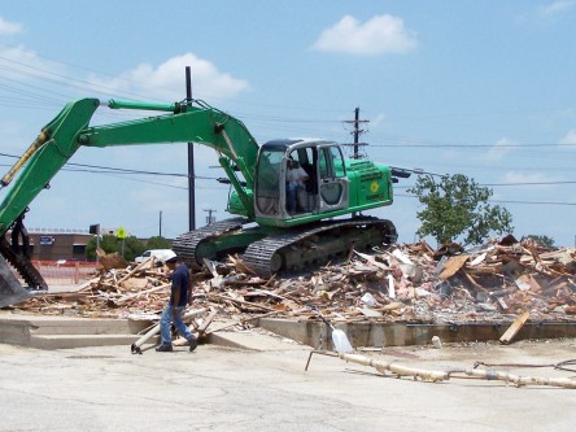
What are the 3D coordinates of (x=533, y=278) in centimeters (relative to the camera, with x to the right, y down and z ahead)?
(529, 134, 2229)

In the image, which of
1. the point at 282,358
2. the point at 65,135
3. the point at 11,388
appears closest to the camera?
the point at 11,388

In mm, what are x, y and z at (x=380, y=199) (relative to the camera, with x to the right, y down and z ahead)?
(2145, -390, 23962)

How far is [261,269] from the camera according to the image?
20.3 m

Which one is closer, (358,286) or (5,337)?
(5,337)

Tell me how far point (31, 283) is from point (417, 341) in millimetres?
7345

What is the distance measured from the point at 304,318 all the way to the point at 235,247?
15.3 feet

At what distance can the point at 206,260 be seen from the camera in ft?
70.6

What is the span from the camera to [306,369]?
47.0ft

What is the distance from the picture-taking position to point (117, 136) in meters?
20.1

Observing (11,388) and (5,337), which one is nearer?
(11,388)

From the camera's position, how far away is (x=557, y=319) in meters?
20.1

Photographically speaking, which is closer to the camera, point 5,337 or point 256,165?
point 5,337

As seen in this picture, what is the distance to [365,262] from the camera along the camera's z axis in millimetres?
21877

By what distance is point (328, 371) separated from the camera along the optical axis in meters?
14.3

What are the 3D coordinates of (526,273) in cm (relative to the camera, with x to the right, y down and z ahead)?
(515, 123, 2240)

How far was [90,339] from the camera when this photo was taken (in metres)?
16.1

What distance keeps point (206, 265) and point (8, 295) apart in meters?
4.16

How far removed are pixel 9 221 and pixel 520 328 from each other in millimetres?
9457

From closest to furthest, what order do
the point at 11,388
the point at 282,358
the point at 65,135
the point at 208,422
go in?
1. the point at 208,422
2. the point at 11,388
3. the point at 282,358
4. the point at 65,135

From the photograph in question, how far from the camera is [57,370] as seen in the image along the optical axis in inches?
524

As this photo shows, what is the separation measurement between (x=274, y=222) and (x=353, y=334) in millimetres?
4996

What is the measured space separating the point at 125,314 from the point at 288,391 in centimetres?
680
